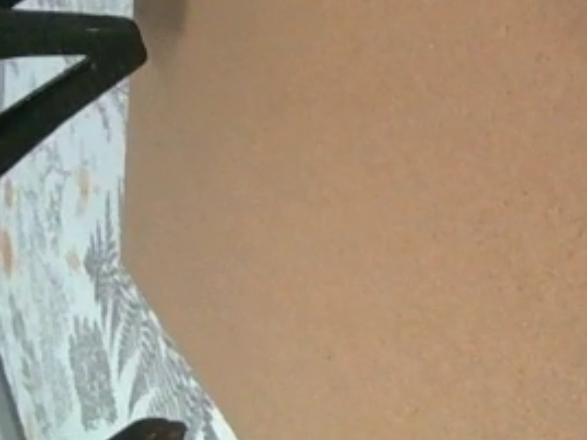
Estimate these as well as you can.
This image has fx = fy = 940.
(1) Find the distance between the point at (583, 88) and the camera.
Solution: 0.140 meters
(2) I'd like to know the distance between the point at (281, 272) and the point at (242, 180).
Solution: 0.034 meters
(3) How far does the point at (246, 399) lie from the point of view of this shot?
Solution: 0.275 meters
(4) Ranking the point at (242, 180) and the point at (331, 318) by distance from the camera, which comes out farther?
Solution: the point at (242, 180)
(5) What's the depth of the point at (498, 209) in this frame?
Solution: 0.162 meters
